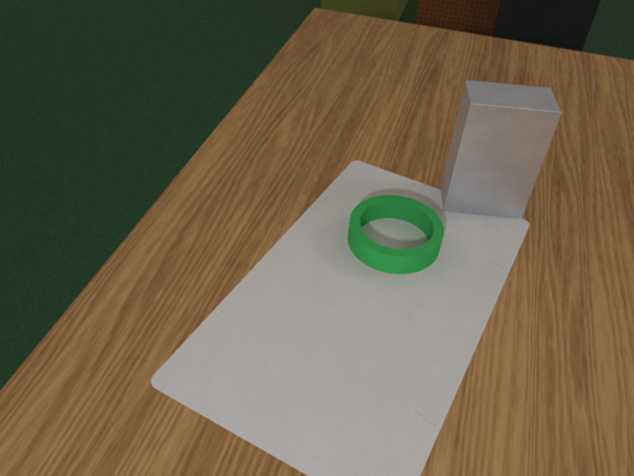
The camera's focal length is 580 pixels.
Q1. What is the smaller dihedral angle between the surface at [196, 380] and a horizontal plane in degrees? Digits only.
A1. 0

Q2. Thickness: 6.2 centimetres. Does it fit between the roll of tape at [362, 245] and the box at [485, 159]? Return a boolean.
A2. False

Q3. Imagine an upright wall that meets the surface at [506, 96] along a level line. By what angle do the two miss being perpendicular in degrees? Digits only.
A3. 0

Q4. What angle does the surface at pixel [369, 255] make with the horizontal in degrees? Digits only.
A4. 90

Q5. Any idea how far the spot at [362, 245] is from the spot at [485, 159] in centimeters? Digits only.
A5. 16.2

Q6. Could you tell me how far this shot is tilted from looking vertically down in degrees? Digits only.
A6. 48

